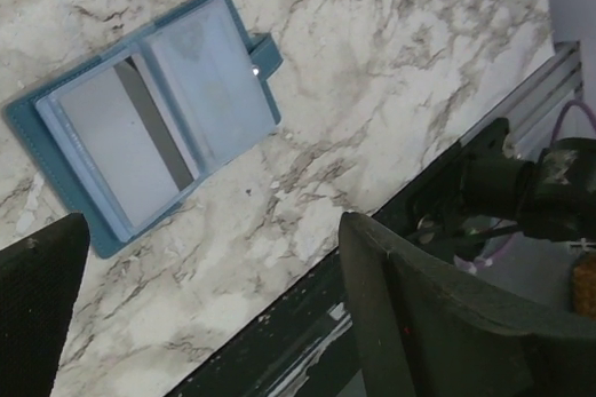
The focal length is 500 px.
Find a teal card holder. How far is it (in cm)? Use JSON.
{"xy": [133, 126], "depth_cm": 27.9}
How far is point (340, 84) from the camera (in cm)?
40.0
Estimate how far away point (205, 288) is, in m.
0.340
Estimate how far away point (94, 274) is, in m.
0.289
